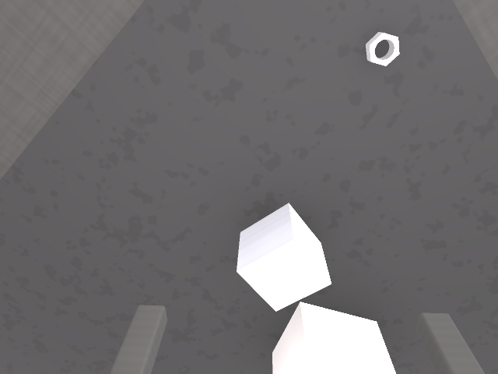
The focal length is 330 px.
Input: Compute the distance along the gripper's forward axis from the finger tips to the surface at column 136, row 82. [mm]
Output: About 52 mm, forward only.
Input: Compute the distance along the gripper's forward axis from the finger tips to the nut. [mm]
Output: About 50 mm, forward only.
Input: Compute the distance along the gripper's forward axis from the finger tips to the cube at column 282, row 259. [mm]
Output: About 24 mm, forward only.
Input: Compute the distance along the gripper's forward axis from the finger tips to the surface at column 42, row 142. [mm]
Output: About 52 mm, forward only.
